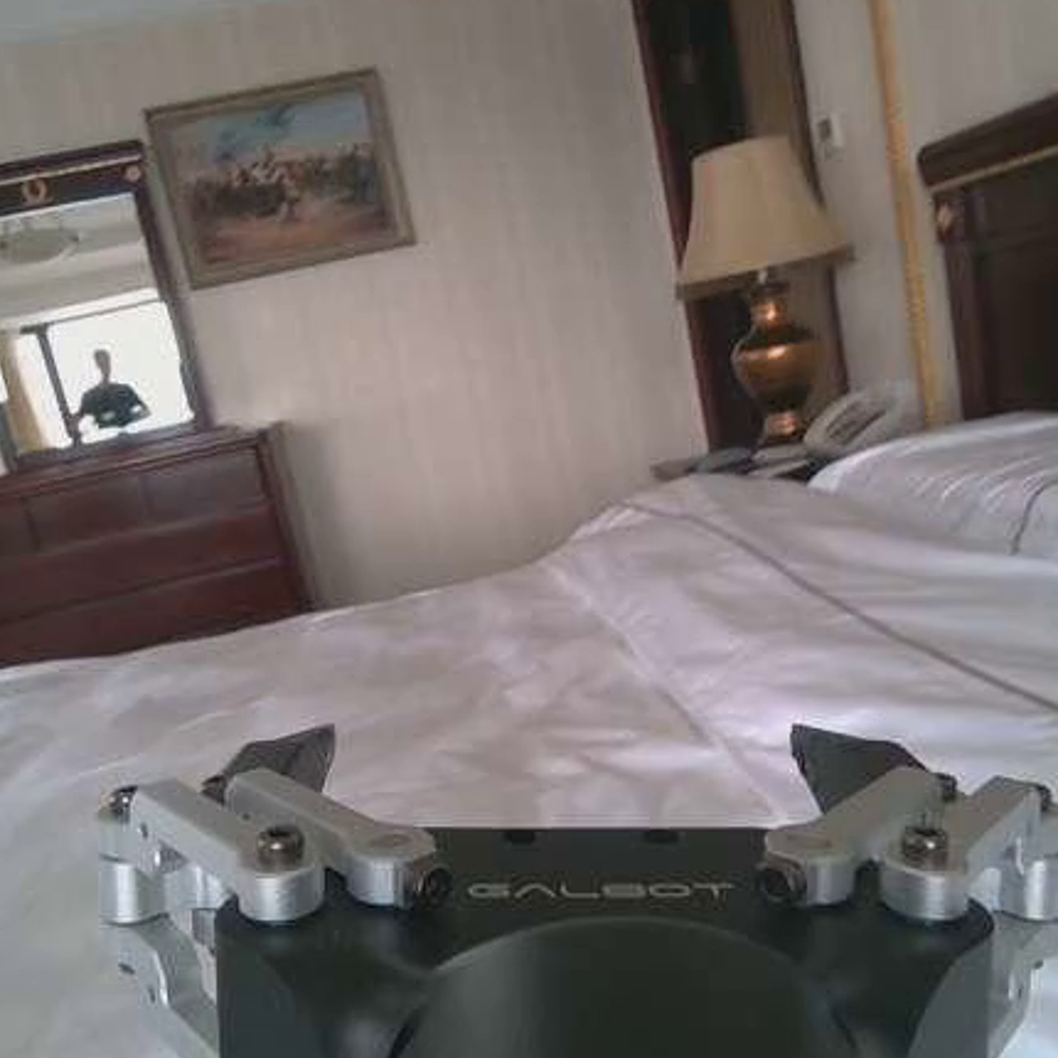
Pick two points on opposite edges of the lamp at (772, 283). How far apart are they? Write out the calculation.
Physical size ≈ 57.6 cm
Endpoints: (705, 153), (816, 367)
Apparent size = √((816 − 705)² + (367 − 153)²) = 241 px
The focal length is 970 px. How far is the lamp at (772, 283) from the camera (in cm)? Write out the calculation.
Depth = focal length × physical size / apparent size = 970 × 57.6 / 241 = 231.8 cm
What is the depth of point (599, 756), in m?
0.87
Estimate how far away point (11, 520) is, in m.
2.94
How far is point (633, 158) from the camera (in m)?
3.55
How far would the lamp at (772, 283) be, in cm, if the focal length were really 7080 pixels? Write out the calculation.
Depth = focal length × physical size / apparent size = 7080 × 57.6 / 241 = 1692.1 cm
